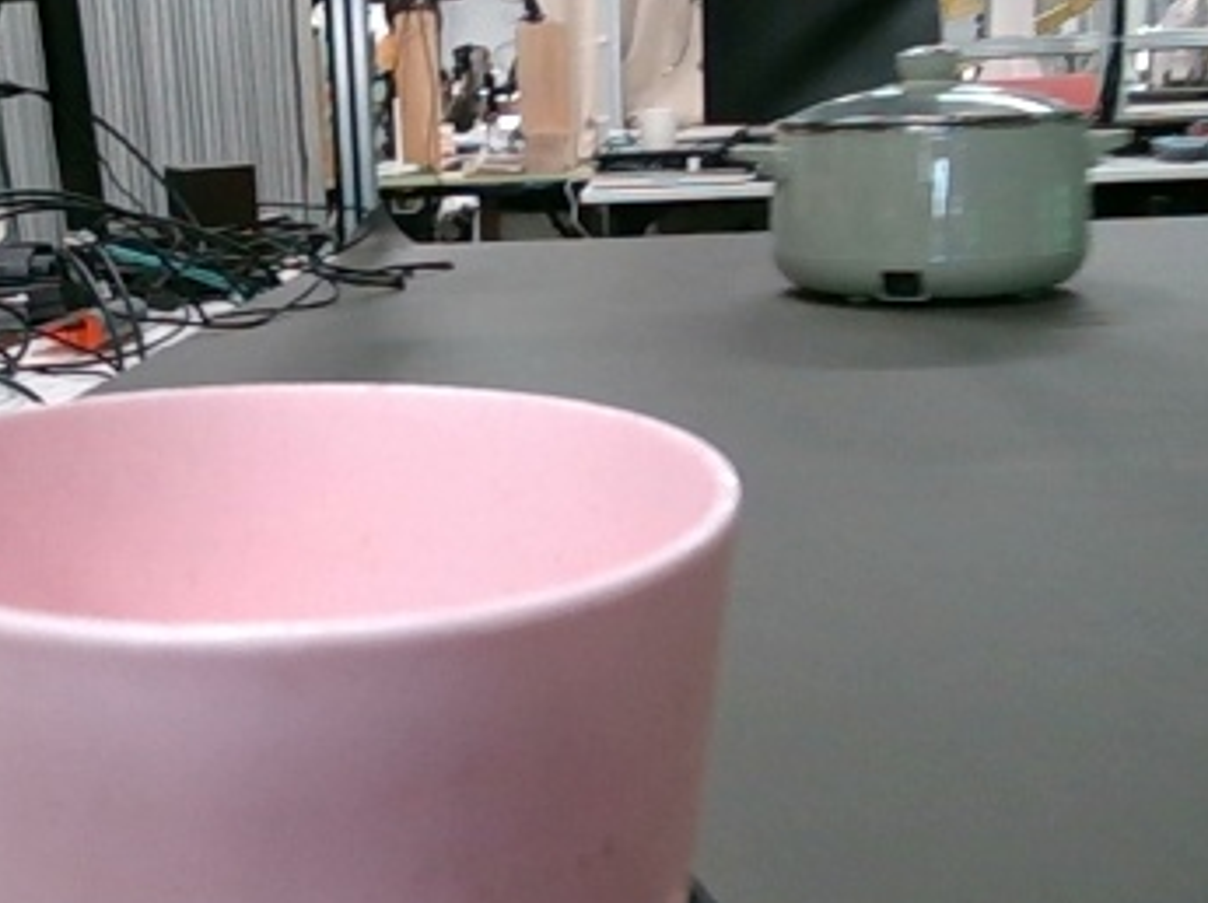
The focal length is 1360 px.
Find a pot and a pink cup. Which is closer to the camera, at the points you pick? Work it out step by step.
Pot: at (936, 187), depth ≈ 99.8 cm
Pink cup: at (274, 715), depth ≈ 7.2 cm
Comparison: 7.2 < 99.8
Closer: pink cup
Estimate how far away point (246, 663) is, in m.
0.07
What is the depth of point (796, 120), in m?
1.08
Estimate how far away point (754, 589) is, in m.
0.47
